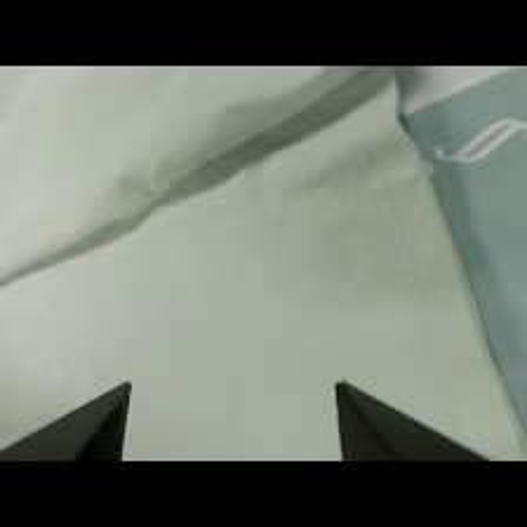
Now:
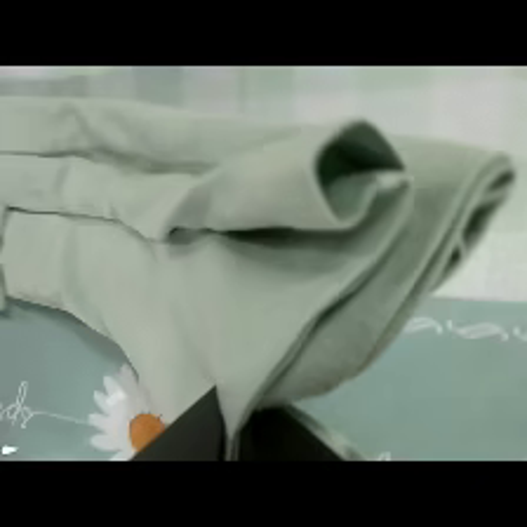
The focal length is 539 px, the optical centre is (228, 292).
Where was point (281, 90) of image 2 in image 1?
out of view
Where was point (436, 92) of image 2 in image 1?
out of view
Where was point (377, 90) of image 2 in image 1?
out of view
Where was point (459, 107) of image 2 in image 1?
out of view
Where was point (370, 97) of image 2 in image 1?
out of view
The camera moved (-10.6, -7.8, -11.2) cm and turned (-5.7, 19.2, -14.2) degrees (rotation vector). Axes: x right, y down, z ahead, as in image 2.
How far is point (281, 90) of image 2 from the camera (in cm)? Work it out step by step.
In image 1: out of view, so can't triangulate
Depth by eye ≈ 33.7 cm
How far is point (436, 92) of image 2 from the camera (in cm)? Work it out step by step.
In image 1: out of view, so can't triangulate
Depth by eye ≈ 30.0 cm
